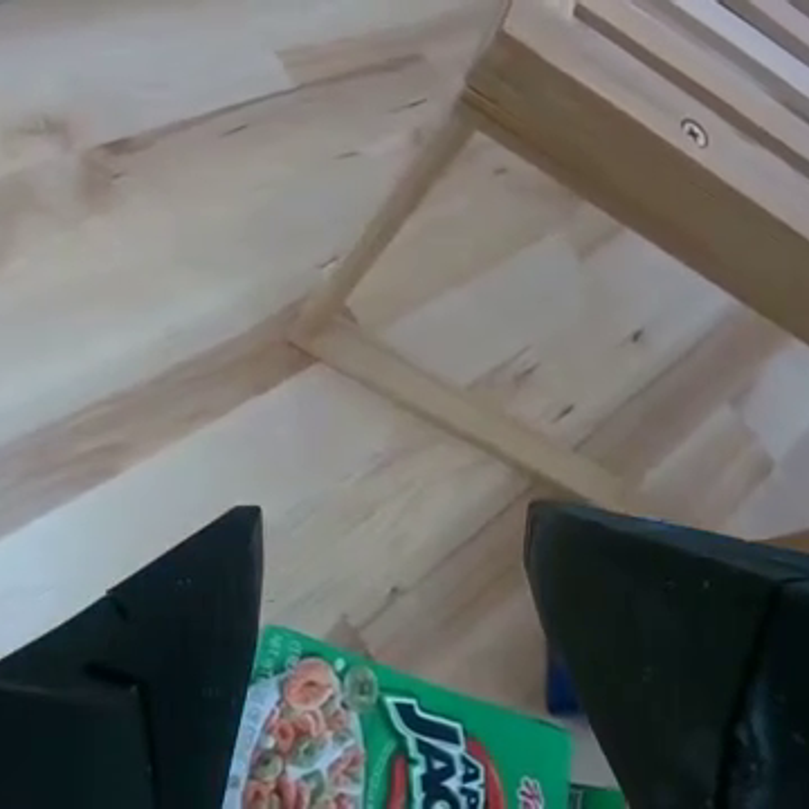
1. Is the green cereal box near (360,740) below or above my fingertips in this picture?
In the picture, the green cereal box near (360,740) is below the fingertips.
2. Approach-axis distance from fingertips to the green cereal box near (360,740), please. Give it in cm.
Along where the gripper points, the separation between its tips and the green cereal box near (360,740) is 8.4 centimetres.
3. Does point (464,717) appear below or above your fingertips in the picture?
In the picture, point (464,717) is below the fingertips.
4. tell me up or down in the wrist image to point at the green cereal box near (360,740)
For the fingers to point right at the green cereal box near (360,740), the wrist-cam view says move down.
